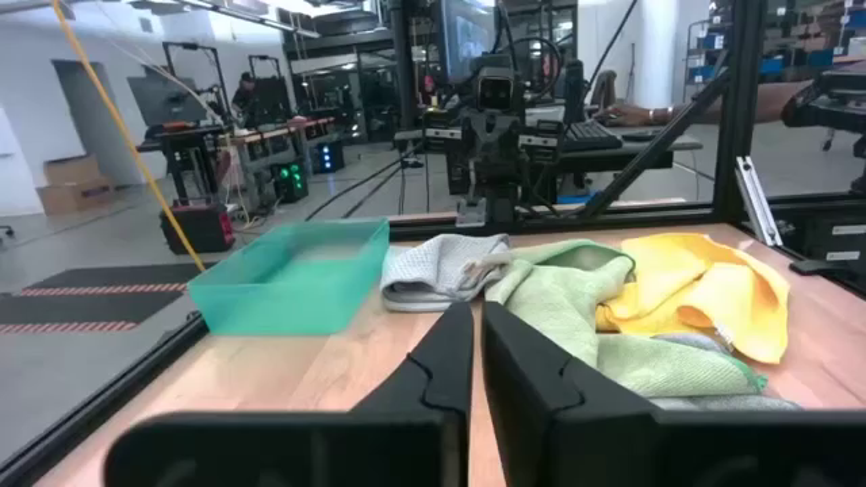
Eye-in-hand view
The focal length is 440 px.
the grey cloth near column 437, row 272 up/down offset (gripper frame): Down 6 inches
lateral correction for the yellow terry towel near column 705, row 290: Right
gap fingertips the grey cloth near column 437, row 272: 18 inches
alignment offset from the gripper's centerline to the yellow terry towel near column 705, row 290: Right 10 inches / down 5 inches
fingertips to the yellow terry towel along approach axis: 12 inches
